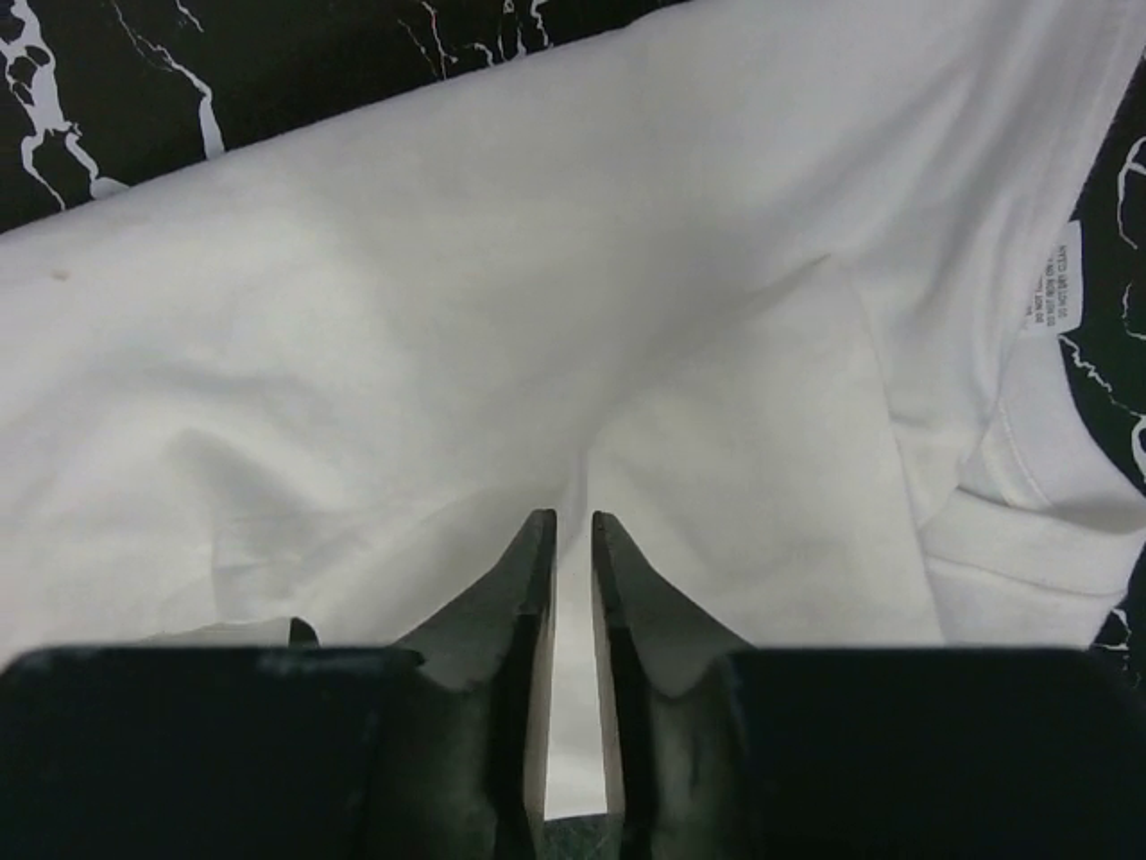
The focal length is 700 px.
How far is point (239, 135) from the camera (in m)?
0.197
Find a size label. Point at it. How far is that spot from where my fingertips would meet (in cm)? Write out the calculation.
Where the fingertips would meet: at (571, 529), depth ≈ 14.9 cm
Size label: at (1057, 305), depth ≈ 19.3 cm
Forward = object depth − fingertip depth = 19.3 − 14.9 = 4.4 cm
Right of the fingertips ≈ 13.5 cm
Down from the fingertips ≈ -5.6 cm
Total distance = √(forward² + right² + down²) = √(4.4² + 13.5² + (-5.6)²) = 15.3 cm
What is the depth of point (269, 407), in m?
0.222
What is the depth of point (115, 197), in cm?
20.2
